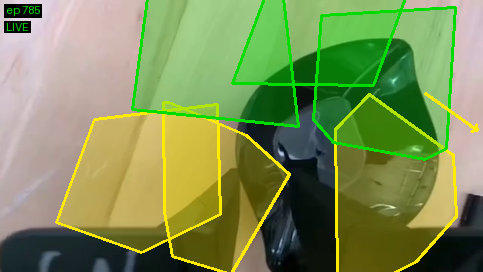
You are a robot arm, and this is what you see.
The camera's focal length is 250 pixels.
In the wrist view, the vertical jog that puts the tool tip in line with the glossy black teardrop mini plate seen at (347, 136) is 2.1 centimetres up.
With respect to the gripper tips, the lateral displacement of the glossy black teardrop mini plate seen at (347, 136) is 3.4 centimetres to the right.
